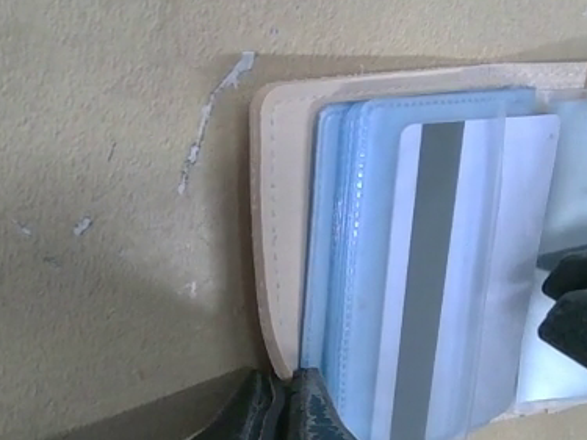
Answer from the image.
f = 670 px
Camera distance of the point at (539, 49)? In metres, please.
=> 0.176
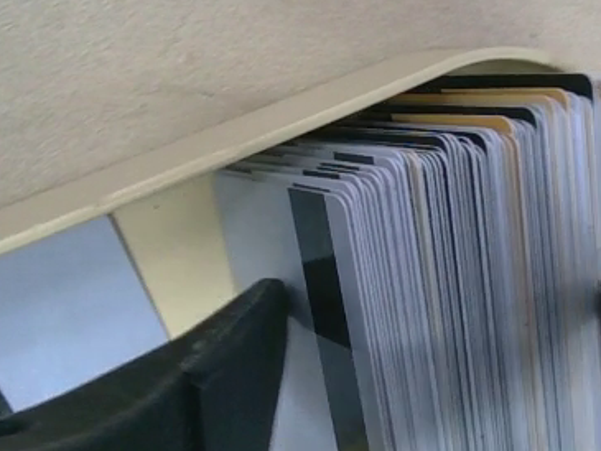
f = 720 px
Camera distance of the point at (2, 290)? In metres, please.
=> 0.168
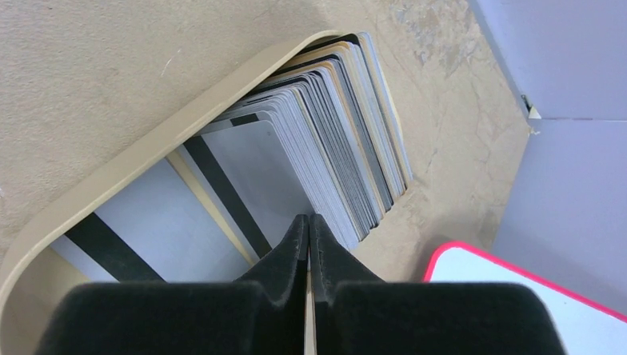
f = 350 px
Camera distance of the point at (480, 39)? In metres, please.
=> 0.330
